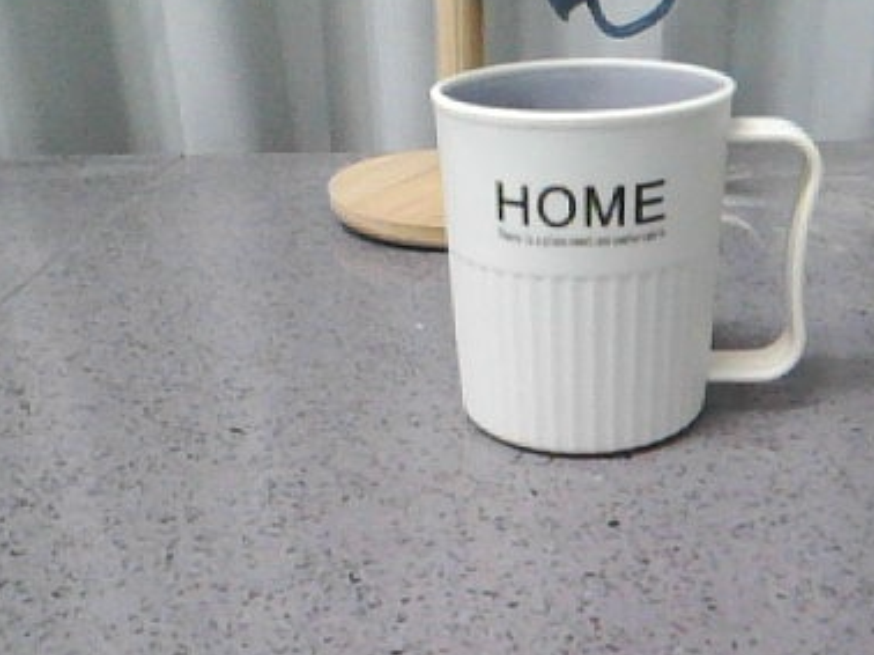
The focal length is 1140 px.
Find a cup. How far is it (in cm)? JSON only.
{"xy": [581, 165], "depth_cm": 28.9}
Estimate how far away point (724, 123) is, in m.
0.307
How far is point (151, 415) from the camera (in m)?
0.364
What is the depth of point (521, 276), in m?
0.309
